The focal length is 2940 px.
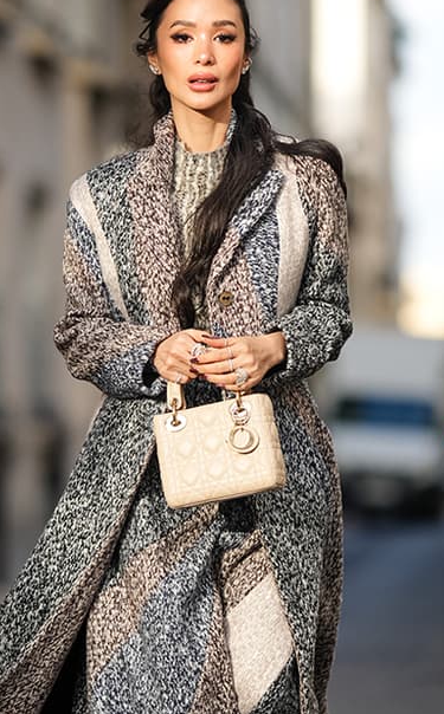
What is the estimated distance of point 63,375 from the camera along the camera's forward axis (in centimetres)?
3155

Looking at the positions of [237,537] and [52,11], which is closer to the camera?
[237,537]

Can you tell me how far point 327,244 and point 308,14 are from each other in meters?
70.3

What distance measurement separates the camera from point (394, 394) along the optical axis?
146 ft

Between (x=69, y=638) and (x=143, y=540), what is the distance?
219 mm

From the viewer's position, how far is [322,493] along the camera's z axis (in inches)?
212

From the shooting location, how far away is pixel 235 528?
5262mm

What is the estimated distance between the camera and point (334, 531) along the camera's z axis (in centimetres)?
543

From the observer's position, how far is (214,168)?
5.44 m

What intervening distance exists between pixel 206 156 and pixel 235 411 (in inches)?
24.5

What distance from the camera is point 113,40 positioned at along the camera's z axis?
34.5 m

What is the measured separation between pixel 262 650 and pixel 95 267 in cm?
77

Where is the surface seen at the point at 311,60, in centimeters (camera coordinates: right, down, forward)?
(232, -764, 7583)

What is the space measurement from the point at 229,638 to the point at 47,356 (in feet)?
84.6

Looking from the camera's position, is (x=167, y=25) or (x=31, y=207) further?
(x=31, y=207)

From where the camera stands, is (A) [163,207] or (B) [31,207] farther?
(B) [31,207]

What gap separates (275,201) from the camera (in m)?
5.37

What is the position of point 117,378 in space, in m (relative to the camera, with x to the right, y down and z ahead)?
(-0.18, 0.04, 5.21)

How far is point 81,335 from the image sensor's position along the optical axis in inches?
211

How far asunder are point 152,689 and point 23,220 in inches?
957

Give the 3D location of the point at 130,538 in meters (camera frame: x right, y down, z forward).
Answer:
(-0.16, 0.33, 5.26)
